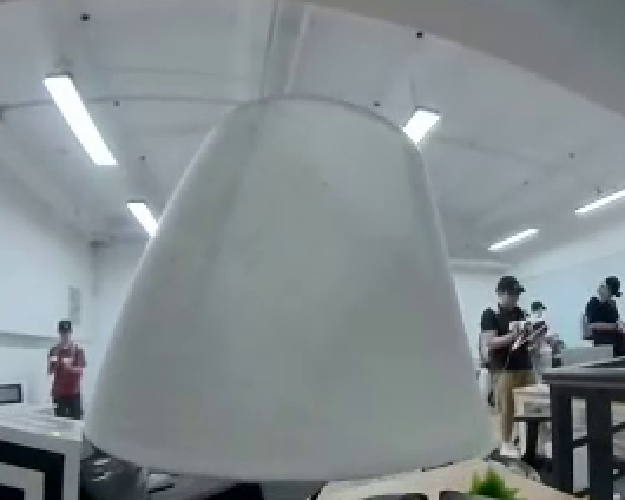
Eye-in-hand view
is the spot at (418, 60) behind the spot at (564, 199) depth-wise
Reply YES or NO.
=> NO
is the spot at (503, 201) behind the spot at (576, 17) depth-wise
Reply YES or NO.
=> YES
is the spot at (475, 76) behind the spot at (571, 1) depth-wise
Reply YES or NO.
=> YES
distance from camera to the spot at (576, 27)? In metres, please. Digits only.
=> 1.08
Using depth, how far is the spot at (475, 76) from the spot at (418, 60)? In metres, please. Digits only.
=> 0.61
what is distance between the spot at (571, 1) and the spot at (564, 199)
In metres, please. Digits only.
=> 5.19
